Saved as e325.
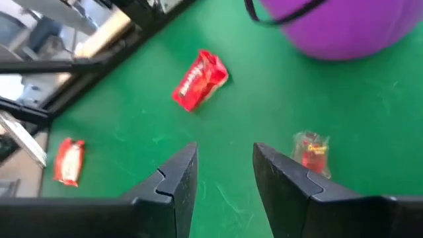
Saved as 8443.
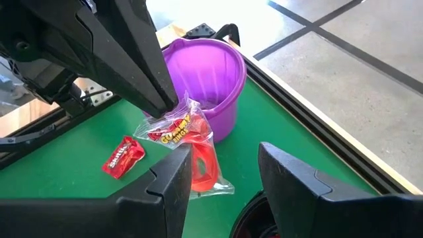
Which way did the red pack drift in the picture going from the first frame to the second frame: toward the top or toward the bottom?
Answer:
toward the bottom
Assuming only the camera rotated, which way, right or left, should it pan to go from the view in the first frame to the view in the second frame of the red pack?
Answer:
right
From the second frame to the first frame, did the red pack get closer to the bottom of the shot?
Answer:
no
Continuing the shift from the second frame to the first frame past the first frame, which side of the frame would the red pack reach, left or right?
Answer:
right
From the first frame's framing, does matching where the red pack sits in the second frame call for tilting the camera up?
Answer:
yes
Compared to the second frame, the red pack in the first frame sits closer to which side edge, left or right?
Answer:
right
